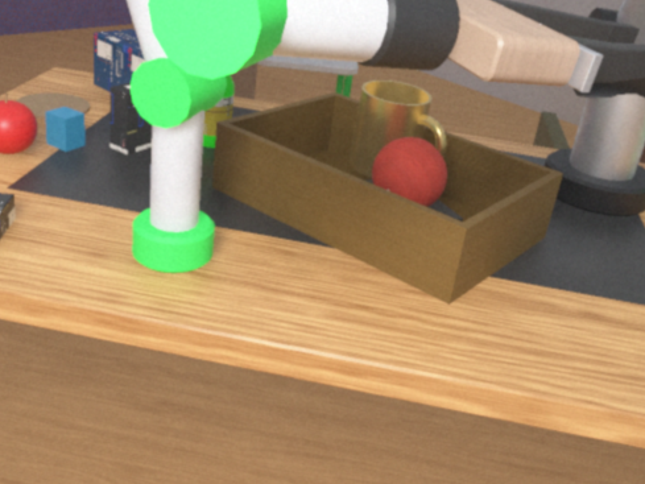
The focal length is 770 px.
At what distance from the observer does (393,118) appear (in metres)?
0.773

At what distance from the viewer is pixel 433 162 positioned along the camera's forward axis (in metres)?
0.709

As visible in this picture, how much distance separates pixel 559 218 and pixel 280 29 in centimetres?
60.9

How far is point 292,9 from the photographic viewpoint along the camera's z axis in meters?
0.342

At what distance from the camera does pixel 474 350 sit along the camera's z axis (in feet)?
2.043

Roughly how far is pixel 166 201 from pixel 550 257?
390 mm

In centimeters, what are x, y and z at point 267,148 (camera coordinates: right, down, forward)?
(-5.5, -9.3, 76.3)

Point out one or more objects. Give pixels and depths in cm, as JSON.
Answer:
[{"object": "coaster", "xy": [53, 102], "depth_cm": 99.6}, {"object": "mug", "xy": [389, 120], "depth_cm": 77.5}]

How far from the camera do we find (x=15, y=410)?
1.650 metres

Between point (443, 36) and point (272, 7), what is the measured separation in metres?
0.098

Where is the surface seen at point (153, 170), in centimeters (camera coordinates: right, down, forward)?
(-14.2, -6.0, 64.4)

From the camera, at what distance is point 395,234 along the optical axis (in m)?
0.693

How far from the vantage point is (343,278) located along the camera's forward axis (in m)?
0.696

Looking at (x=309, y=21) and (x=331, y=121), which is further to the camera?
(x=331, y=121)

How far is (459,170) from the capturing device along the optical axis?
853 mm

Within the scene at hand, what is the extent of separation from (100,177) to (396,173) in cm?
32.7
